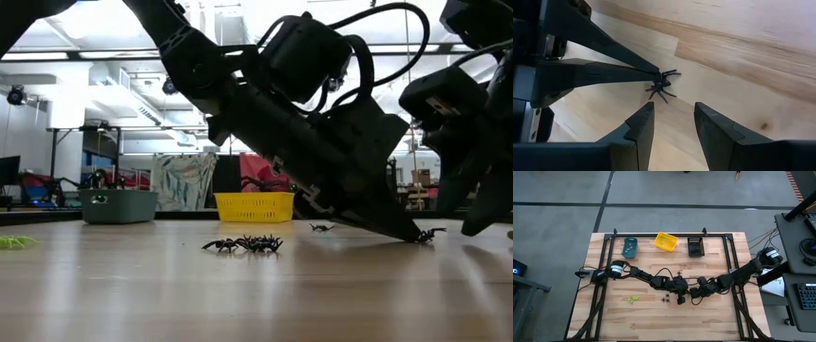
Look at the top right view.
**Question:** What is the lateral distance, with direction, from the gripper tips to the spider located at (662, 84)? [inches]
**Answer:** Approximately 0.5 in left.

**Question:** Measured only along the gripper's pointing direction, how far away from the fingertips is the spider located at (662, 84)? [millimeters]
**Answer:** Approximately 23 mm.

